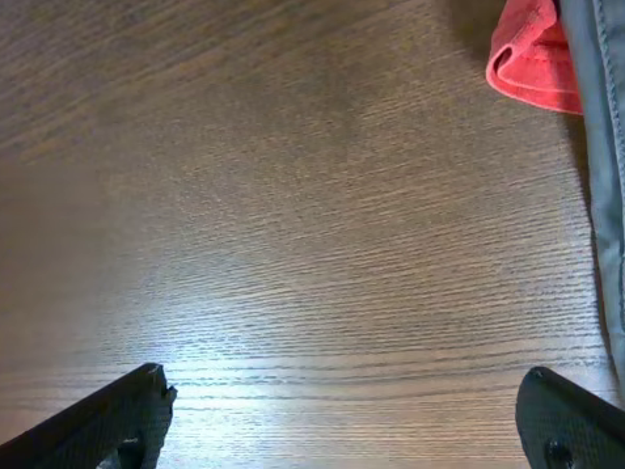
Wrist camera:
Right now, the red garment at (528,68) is 4.6 inches from the gripper tips.
